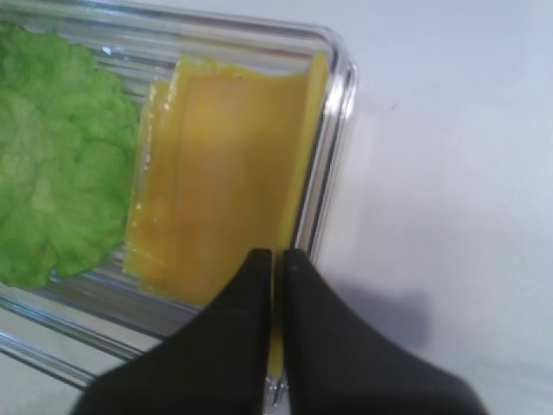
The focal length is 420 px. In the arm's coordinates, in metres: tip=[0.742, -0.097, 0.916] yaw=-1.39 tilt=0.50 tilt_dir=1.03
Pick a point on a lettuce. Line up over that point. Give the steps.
Lettuce: at (70, 121)
Going straight down, the gripper lands at: (336, 242)
Offset right in the picture: about -0.115 m
Offset up in the picture: about 0.055 m
Picture right, in the arm's axes = (cos(yaw), sin(yaw)) = (cos(-1.39), sin(-1.39)) = (0.180, -0.984)
Picture up, in the arm's axes = (-sin(yaw), cos(yaw)) = (0.984, 0.180)
Move = offset right * picture right + offset up * picture up = -0.115 * (0.180, -0.984) + 0.055 * (0.984, 0.180) = (0.033, 0.123) m
Goal = tip + move = (0.742, -0.097) + (0.033, 0.123) = (0.775, 0.026) m
Length of the move = sqrt(0.033^2 + 0.123^2) = 0.127 m
Lined up before moving (within 0.02 m)? 0.127 >= 0.02, so no
